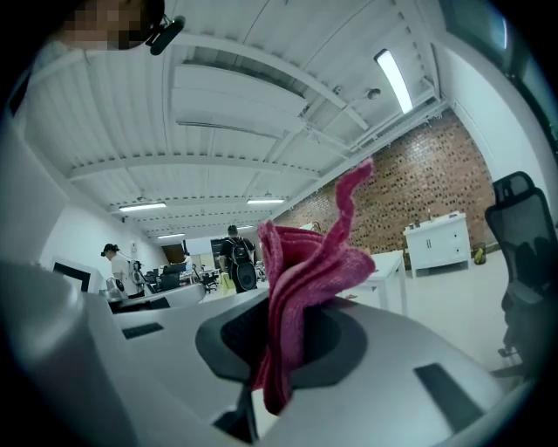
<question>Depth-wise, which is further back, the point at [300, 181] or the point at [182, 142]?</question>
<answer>the point at [300, 181]</answer>
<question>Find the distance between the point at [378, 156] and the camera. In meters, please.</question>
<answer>2.16 m</answer>
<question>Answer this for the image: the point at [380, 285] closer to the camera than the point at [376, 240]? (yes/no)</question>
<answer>yes</answer>
